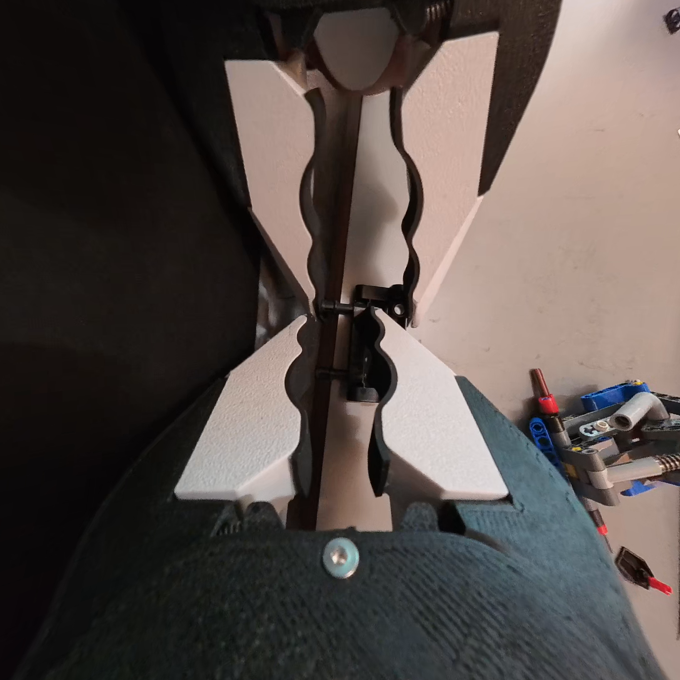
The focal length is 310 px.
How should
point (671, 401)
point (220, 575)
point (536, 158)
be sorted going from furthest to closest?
1. point (536, 158)
2. point (671, 401)
3. point (220, 575)

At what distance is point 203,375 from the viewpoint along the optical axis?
0.387 ft

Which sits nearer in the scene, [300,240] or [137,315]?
[137,315]

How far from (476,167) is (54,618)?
0.138m

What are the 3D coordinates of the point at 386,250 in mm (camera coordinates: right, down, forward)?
(24, -47, 163)

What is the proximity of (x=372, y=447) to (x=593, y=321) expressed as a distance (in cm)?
19.8

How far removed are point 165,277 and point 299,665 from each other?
10.6cm

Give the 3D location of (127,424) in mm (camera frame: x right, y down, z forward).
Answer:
(-66, 26, 96)

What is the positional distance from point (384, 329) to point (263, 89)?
8.2 cm

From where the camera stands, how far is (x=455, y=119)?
9.0 cm

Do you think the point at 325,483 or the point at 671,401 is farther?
the point at 671,401

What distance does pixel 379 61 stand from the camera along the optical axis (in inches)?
4.00

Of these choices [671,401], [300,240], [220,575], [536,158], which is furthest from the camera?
[536,158]

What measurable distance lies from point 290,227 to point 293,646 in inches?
4.39

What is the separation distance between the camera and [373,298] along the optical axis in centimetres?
15.2

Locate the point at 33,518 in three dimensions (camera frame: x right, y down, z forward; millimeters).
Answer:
(-78, 45, 79)

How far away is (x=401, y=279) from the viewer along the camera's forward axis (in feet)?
0.541

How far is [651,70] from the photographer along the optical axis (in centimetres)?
22.8

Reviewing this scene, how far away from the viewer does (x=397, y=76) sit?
0.109 meters

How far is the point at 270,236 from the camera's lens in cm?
11.8

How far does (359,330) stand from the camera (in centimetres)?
15.2

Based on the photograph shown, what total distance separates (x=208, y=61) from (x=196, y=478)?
10.9 cm

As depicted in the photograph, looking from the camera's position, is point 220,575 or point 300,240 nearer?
point 220,575
